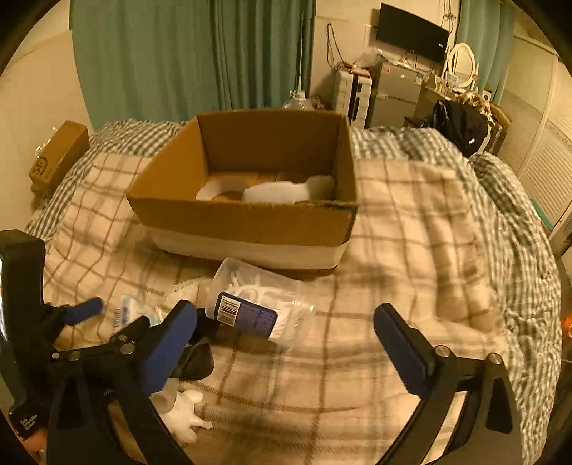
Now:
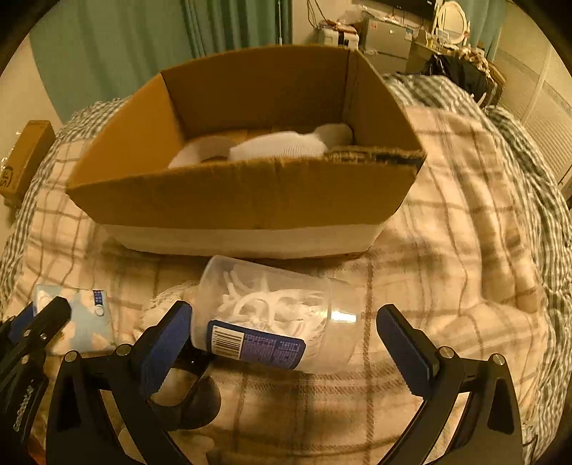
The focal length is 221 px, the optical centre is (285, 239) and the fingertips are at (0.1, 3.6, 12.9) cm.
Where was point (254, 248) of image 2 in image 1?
[253, 257]
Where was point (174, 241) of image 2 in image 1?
[197, 247]
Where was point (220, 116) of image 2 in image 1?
[239, 159]
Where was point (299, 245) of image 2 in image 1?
[283, 258]
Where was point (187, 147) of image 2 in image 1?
[212, 180]
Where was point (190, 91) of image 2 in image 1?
[217, 136]
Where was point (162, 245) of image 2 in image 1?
[187, 249]
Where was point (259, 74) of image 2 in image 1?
[272, 131]
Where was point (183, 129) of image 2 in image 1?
[209, 165]
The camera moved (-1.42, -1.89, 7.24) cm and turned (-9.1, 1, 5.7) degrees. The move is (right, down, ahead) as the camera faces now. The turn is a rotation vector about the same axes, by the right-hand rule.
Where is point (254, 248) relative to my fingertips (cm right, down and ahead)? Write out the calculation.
Match in image 1: (253, 257)
Lens distortion: small
Corrected for the turn = (253, 257) rotated by (9.1, -1, -5.7) degrees = (249, 225)
Disparity in y = 225 - 248 = -23 px
Pixels from centre = 225 - 239 = -14 px
Depth = (focal length · move down - pixels from centre · move ahead) / disparity = (221 · (-1.89) - (-14) · 7.24) / (-23) = (-417.69 - (-101.36)) / (-23) = -316.33 / (-23) = 13.8 cm
Right of the camera = (x - centre x) · depth / focal length = (254 - 285) · 13.8 / 221 = -1.9 cm
Down from the camera = (y - centre y) · depth / focal length = (248 - 239) · 13.8 / 221 = 0.6 cm
From the fingertips = (right, down, depth) - fingertips = (-1.9, 0.6, 13.8) - (0.1, 3.6, 12.9) = (-2.0, -3.0, 0.9) cm
Would the fingertips close on that exact spot? no
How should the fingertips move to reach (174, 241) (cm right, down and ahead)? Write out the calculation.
Match in image 1: (197, 247)
Lens distortion: too large to triangulate
Depth by eye ≈ 13.8 cm
Right of the camera ≈ -7.5 cm
Down from the camera ≈ 0.1 cm
From the fingertips = (right, down, depth) - fingertips = (-7.5, 0.1, 13.8) - (0.1, 3.6, 12.9) = (-7.6, -3.5, 0.9) cm
Would the fingertips close on that exact spot? no
